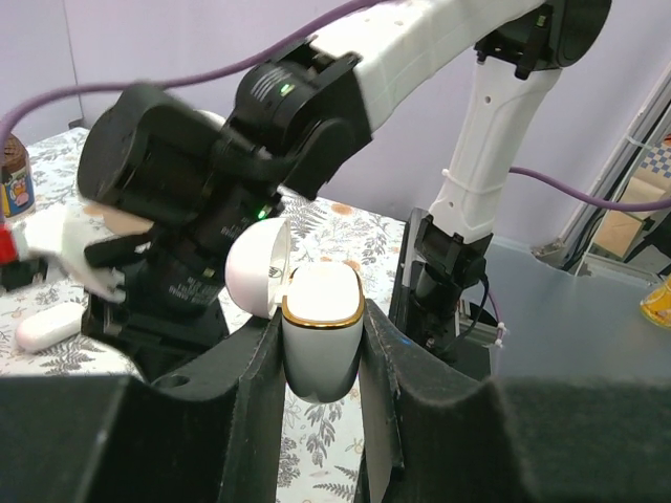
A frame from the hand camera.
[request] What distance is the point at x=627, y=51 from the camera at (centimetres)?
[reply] 61.1
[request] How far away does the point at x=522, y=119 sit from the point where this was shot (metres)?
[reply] 0.395
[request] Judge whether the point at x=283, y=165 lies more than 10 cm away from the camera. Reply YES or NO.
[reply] YES
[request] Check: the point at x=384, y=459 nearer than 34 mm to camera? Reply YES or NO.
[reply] NO
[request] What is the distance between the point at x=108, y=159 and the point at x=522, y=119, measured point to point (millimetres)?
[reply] 364
